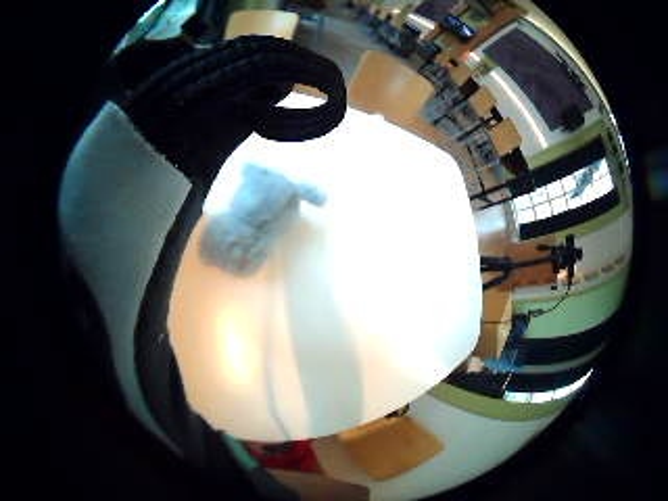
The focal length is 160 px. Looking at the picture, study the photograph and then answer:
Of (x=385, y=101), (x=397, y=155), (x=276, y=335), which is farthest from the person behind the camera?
(x=385, y=101)

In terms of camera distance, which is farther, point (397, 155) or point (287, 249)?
point (397, 155)

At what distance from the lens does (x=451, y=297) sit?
0.353 m

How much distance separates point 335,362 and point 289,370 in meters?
0.080

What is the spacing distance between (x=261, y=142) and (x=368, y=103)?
709 mm

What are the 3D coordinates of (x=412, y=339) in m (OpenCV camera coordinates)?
(0.162, 0.218, 0.293)

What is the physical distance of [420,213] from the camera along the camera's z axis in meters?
0.343

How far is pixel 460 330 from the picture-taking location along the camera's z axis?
358 mm

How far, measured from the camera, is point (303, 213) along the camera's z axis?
0.823 ft

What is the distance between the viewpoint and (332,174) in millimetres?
280

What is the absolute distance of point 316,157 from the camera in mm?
272

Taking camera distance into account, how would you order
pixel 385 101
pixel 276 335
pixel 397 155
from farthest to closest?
pixel 385 101 > pixel 397 155 > pixel 276 335

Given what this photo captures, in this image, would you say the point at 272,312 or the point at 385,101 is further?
the point at 385,101

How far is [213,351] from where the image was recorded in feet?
0.540

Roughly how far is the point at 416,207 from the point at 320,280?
27.0 cm

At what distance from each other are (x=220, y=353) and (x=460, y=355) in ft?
2.104

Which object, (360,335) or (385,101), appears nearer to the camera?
(360,335)

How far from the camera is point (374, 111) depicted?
674mm

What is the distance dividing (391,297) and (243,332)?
264mm

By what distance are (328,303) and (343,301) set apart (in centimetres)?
2.5

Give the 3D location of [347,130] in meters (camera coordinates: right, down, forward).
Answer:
(0.019, -0.250, 0.310)

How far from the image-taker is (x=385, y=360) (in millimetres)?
265

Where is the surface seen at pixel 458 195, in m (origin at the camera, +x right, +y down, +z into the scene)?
(0.389, -0.150, 0.426)
